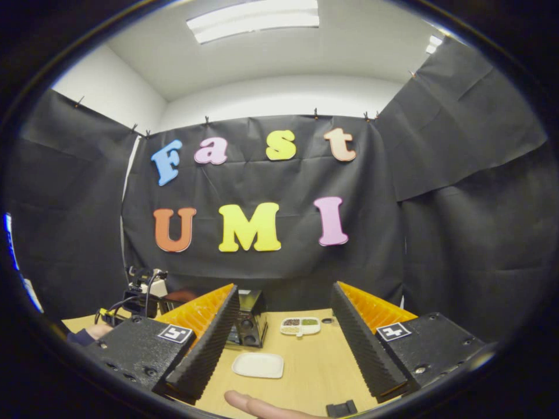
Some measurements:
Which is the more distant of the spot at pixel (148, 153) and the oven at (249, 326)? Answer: spot at pixel (148, 153)
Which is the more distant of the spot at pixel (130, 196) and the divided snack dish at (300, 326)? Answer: spot at pixel (130, 196)
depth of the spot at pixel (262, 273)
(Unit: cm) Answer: 93.9
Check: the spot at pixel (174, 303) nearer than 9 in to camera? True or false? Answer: false
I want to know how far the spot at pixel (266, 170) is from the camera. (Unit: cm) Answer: 109.9
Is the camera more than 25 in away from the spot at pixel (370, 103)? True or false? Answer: true
